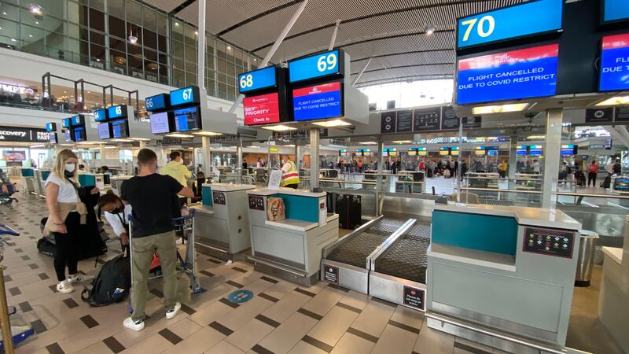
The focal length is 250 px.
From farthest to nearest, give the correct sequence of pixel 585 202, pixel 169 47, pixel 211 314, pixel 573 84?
1. pixel 169 47
2. pixel 585 202
3. pixel 211 314
4. pixel 573 84

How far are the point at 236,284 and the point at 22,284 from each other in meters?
2.92

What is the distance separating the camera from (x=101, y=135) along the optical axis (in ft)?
25.2

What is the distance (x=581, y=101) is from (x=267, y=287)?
408 centimetres

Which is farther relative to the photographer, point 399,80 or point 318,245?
point 399,80

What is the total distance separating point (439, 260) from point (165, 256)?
9.28 feet

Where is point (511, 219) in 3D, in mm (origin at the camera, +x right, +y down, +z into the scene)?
(1922, 410, 2482)

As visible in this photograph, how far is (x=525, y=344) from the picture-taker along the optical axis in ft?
7.15

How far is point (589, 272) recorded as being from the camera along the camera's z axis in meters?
3.37

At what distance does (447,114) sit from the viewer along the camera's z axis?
7102 mm

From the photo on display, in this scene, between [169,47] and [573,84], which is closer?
[573,84]

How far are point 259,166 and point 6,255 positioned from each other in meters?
14.4

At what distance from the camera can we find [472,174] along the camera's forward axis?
8742 millimetres

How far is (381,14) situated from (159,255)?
1515 cm

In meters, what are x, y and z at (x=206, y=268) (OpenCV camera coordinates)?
(-1.73, 1.47, 4.07)

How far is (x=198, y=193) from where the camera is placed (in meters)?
7.18

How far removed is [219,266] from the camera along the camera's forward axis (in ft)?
13.7

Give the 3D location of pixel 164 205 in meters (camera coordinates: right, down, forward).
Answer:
(-1.53, 0.29, 2.59)

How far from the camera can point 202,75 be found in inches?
356

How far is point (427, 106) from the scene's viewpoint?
7406 mm

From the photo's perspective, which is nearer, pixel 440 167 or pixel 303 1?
pixel 303 1

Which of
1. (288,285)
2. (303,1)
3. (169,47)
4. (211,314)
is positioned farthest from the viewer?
(169,47)

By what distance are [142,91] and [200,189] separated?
11101 millimetres
